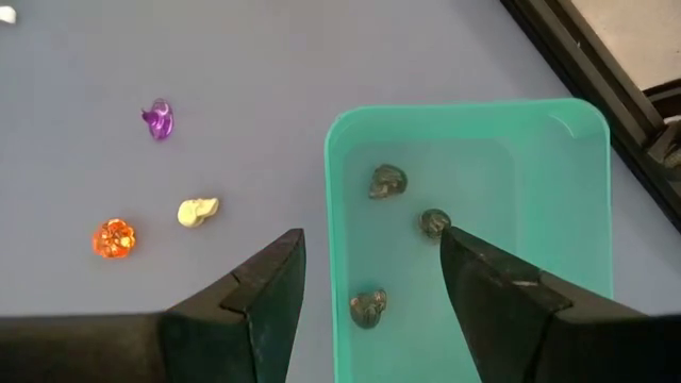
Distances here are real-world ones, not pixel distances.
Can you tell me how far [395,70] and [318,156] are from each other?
2.86 inches

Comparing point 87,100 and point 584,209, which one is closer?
point 584,209

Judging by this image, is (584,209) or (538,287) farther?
(584,209)

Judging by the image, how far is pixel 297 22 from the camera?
21.8 centimetres

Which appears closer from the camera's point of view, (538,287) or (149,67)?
(538,287)

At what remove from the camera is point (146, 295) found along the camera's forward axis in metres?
0.218

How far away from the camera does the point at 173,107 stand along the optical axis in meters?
0.218

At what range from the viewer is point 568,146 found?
0.547 feet

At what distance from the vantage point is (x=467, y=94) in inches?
8.57

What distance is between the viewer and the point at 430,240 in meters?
0.217

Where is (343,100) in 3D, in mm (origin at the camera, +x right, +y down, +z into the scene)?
(3, -57, 218)

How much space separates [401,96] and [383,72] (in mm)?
19

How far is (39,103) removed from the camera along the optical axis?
218mm

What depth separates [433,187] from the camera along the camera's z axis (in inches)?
8.56

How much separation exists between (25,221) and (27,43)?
113mm

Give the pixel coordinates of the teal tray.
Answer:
(553, 138)

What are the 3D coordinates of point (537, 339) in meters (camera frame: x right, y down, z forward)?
(0.036, 0.027, 0.062)

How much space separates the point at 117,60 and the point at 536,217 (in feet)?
0.924
